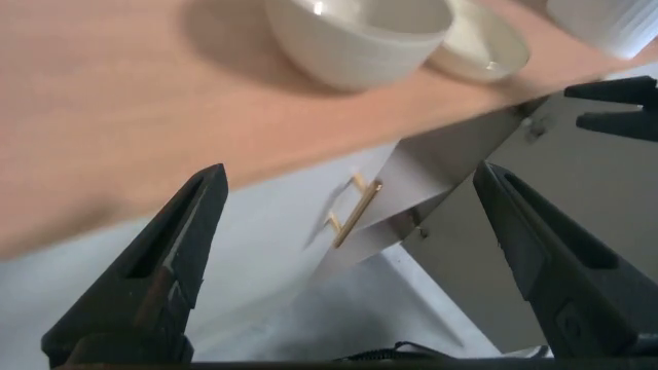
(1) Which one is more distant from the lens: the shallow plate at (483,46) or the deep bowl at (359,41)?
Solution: the shallow plate
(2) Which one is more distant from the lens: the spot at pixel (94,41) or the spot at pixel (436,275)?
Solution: the spot at pixel (436,275)
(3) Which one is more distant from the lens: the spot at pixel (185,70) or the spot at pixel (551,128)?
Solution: the spot at pixel (551,128)
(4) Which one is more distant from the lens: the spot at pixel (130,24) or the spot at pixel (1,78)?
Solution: the spot at pixel (130,24)
